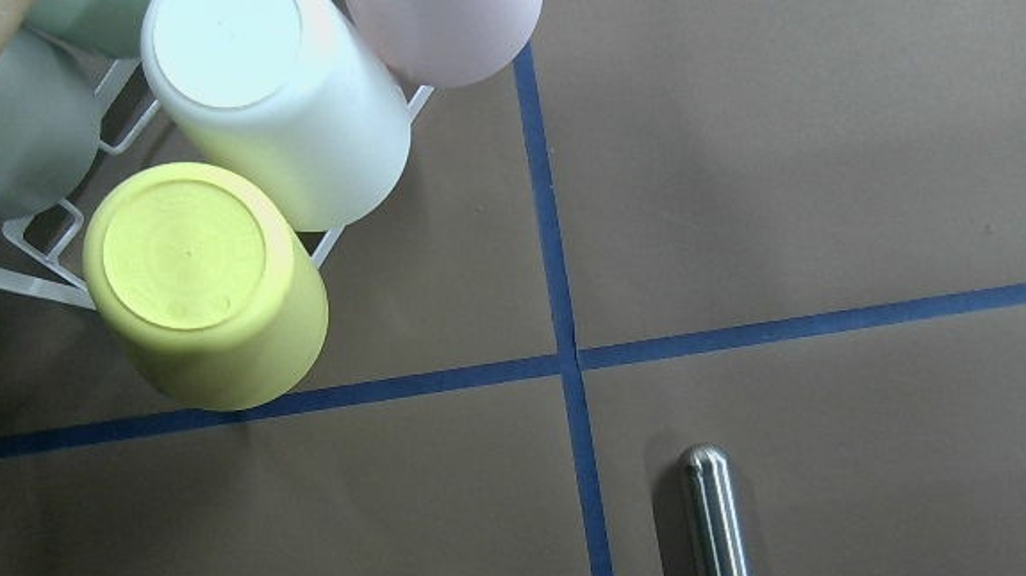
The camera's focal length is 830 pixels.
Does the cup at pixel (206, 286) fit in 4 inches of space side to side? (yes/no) yes
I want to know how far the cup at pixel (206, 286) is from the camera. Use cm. Looks like 23.4 centimetres.
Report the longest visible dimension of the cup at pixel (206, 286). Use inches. Best guess, 3.4 inches.
